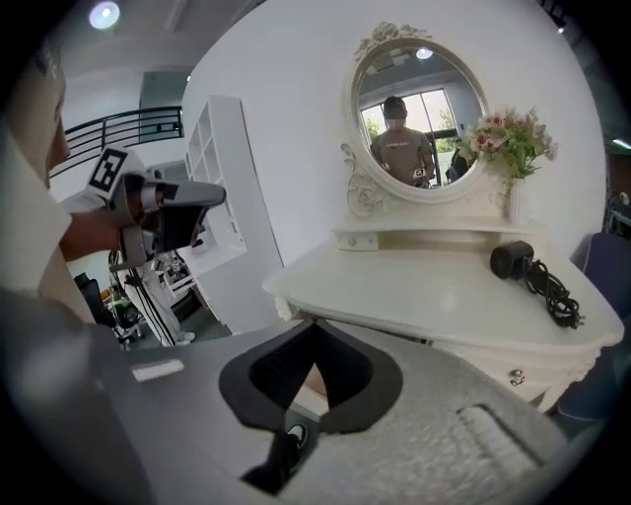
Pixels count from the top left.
### Need depth of the tabletop @ (443, 292) from the camera.
Around 24.7 centimeters.

### Need depth of the surface at (403, 175) from the camera.
Around 45.5 centimeters.

### Need depth of the surface at (401, 268) from the camera.
Around 37.1 centimeters.

### Need depth of the surface at (362, 161) from the camera.
Around 49.3 centimeters.

### Need depth of the surface at (231, 282) from the camera.
Around 85.5 centimeters.

### Need depth of the surface at (192, 160) from the camera.
Around 102.9 centimeters.

